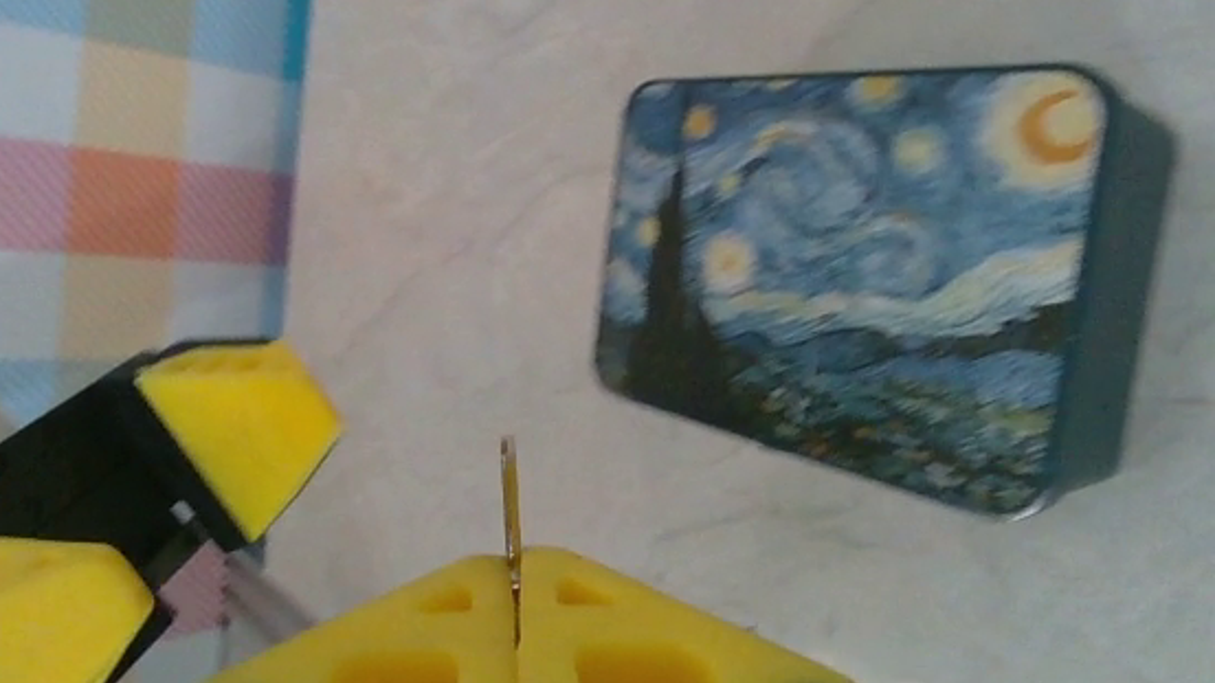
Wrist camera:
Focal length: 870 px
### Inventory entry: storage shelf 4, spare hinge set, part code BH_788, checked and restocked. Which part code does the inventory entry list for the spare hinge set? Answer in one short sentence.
The part code listed is BH_788.

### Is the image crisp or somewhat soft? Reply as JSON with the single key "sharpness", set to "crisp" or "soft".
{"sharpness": "soft"}

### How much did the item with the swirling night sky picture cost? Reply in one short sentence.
The photo can't tell me what it cost.

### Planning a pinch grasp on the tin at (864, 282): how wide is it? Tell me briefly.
Side to side, the width of the tin at (864, 282) is about 13 cm.

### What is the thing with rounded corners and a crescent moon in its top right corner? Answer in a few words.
A small box with a painting on its lid

